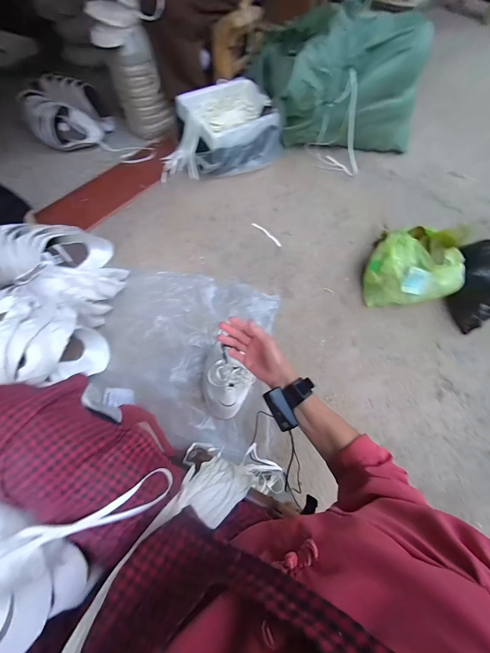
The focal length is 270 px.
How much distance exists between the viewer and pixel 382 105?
3.656 feet

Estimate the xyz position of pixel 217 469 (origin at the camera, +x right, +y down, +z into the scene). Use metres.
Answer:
(-0.047, 0.245, 0.464)

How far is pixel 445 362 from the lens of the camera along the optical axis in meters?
0.885

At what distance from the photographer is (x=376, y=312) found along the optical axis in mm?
932

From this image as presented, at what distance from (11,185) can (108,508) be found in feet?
4.031

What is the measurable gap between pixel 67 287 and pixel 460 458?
3.898ft

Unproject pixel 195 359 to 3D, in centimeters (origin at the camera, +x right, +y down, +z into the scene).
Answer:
(-14.8, 9.9, 80.1)

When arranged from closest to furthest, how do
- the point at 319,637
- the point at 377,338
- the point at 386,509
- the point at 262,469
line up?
1. the point at 319,637
2. the point at 386,509
3. the point at 262,469
4. the point at 377,338

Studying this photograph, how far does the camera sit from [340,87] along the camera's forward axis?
1.006m

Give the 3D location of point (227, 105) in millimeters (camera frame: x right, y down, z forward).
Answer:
(-68, -865, 1055)

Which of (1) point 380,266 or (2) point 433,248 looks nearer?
(2) point 433,248

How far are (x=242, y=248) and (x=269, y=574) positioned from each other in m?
0.938

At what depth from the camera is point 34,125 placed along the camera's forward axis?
1078mm

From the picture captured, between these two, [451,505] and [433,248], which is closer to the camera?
[451,505]

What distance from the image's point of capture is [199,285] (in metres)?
0.907

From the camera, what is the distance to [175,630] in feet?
0.665

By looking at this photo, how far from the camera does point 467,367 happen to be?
0.879m

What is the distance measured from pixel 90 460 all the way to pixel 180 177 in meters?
1.090

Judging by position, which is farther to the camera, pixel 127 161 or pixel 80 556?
pixel 127 161

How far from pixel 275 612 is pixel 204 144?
123.3cm

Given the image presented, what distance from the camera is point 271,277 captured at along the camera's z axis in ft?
3.293

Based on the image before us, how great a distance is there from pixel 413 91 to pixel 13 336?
59.47 inches

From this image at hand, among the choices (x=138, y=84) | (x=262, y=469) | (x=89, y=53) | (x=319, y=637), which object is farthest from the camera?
(x=89, y=53)
